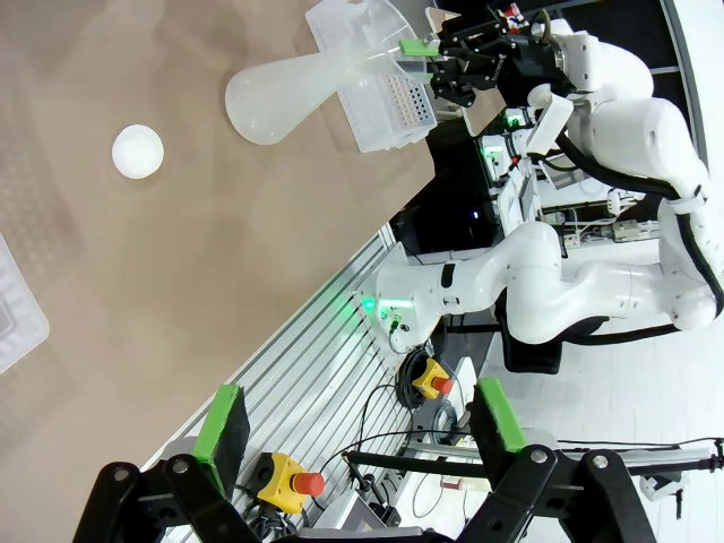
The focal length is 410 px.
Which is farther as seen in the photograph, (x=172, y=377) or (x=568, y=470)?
(x=172, y=377)

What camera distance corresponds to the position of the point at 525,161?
230.1 cm

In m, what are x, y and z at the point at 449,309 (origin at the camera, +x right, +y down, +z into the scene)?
(0.187, 0.066, 0.847)

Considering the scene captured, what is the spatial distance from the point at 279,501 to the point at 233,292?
34.2 centimetres

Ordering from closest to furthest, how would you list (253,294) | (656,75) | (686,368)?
(253,294) → (686,368) → (656,75)

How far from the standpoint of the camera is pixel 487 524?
74 mm

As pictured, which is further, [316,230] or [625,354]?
[625,354]

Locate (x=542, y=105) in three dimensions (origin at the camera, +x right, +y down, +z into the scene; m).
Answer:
(0.195, -0.185, 0.384)

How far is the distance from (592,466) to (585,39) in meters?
0.430

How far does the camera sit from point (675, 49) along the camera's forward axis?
114.92 inches

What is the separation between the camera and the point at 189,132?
0.400 meters

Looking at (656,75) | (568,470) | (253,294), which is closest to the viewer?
(568,470)

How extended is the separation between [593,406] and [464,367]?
2204 mm

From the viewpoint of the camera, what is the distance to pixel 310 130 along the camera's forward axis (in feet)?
1.877

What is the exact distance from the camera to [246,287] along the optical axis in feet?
1.483

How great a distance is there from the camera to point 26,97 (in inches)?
9.69

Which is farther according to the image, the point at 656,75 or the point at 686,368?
the point at 656,75

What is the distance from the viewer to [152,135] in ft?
1.160

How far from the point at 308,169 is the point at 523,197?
1.891 metres

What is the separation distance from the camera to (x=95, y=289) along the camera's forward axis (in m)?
0.306

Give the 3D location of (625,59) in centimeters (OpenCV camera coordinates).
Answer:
(31.9, -26.4, 37.1)

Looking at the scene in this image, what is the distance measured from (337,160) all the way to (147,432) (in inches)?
18.46

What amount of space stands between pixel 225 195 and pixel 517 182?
195.9 cm
